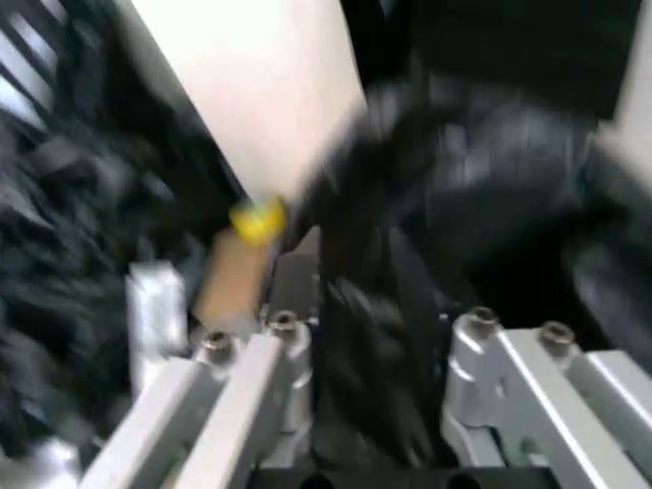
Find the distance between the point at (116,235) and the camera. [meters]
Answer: 0.767 meters
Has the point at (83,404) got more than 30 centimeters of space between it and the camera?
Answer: Yes
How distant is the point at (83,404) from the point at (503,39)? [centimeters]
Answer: 99.0 centimeters
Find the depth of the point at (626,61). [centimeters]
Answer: 36.2 centimeters
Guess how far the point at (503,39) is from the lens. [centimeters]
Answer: 38.3 centimeters
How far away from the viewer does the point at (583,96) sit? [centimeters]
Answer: 39.0 centimeters
